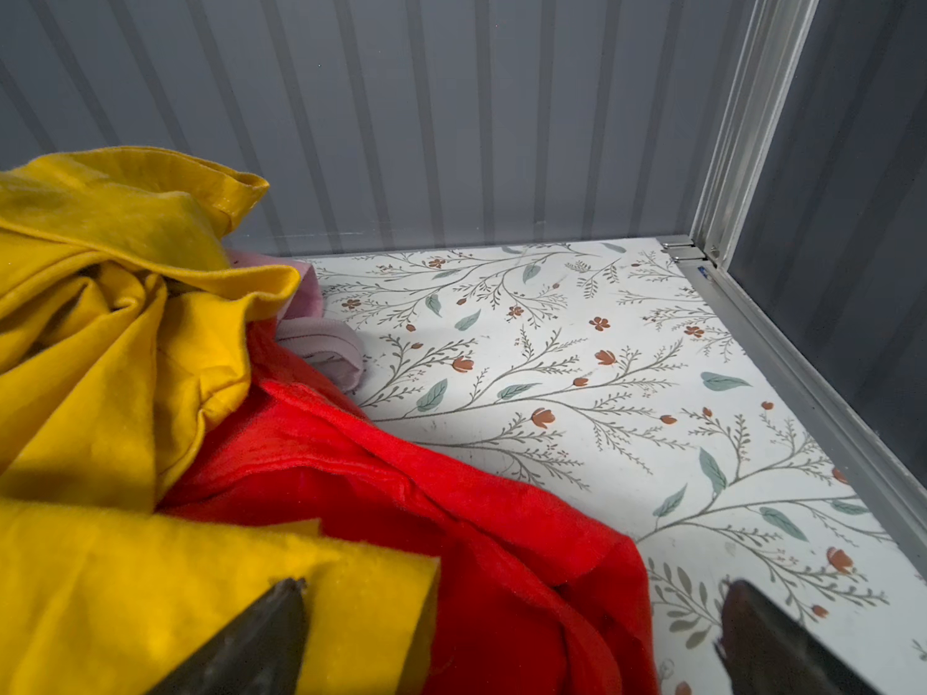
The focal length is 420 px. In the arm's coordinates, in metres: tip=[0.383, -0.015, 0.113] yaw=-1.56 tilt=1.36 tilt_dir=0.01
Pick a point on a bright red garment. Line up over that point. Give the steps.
Bright red garment: pixel (456, 516)
Spot straight below the gripper: (510, 674)
Gap right in the image: about -0.020 m
Gap up in the image: about 0.045 m
Image right, in the arm's axes = (cos(yaw), sin(yaw)) = (cos(-1.56), sin(-1.56)) = (0.011, -1.000)
Image up, in the arm's axes = (-sin(yaw), cos(yaw)) = (1.000, 0.011)
Move = gap right * image right + gap up * image up = -0.020 * (0.011, -1.000) + 0.045 * (1.000, 0.011) = (0.045, 0.020) m
Target = tip + move = (0.383, -0.015) + (0.045, 0.020) = (0.428, 0.005) m
Distance to move = sqrt(0.045^2 + 0.020^2) = 0.049 m
Lined up to begin with (within 0.02 m)? 0.049 >= 0.02, so no
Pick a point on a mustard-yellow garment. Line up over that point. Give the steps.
Mustard-yellow garment: pixel (68, 323)
Spot straight below the gripper: (510, 674)
Gap right in the image: about -0.153 m
Gap up in the image: about 0.081 m
Image right, in the arm's axes = (cos(yaw), sin(yaw)) = (cos(-1.56), sin(-1.56)) = (0.011, -1.000)
Image up, in the arm's axes = (-sin(yaw), cos(yaw)) = (1.000, 0.011)
Move = gap right * image right + gap up * image up = -0.153 * (0.011, -1.000) + 0.081 * (1.000, 0.011) = (0.079, 0.154) m
Target = tip + move = (0.383, -0.015) + (0.079, 0.154) = (0.462, 0.139) m
Distance to move = sqrt(0.079^2 + 0.154^2) = 0.173 m
Lined up to begin with (within 0.02 m)? 0.173 >= 0.02, so no
